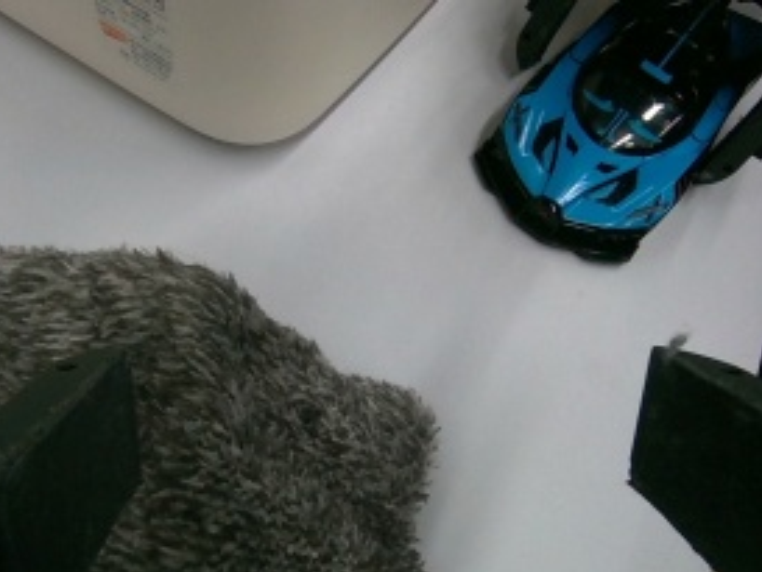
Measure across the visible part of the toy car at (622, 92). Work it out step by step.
True size ≈ 6.3 cm
Endpoints: (562, 50), (704, 150)
Apparent size = √((704 - 562)² + (150 - 50)²) = 174 px
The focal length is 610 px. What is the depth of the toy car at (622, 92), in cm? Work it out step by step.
Depth = focal length · true size / apparent size = 610 · 6.3 / 174 = 22.1 cm
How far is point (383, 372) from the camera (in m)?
0.187
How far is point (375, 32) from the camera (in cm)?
21.7
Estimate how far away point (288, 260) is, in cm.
19.9
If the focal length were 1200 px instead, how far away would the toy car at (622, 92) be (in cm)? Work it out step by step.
Depth = focal length · true size / apparent size = 1200 · 6.3 / 174 = 43.4 cm
